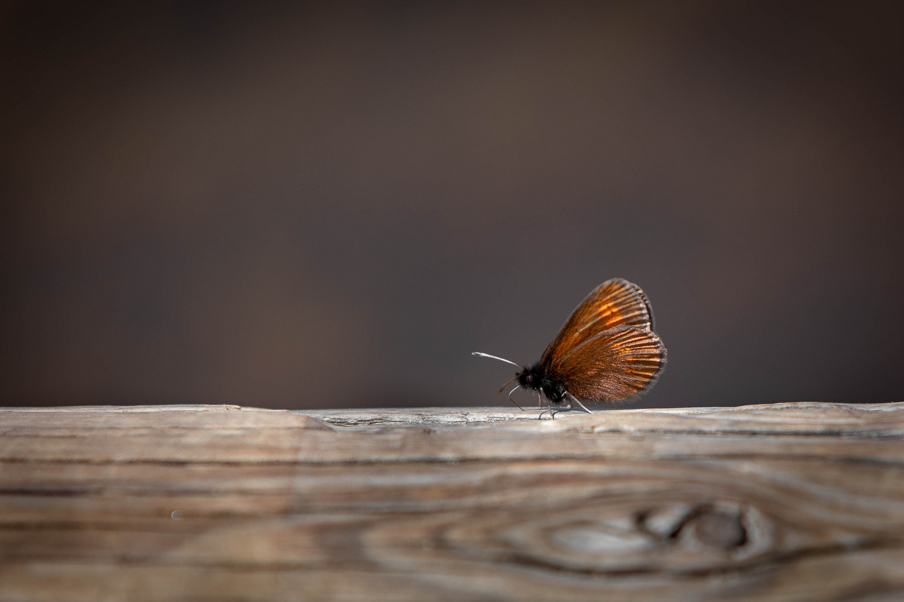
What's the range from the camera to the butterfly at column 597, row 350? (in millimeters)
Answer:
The depth is 85 millimeters.
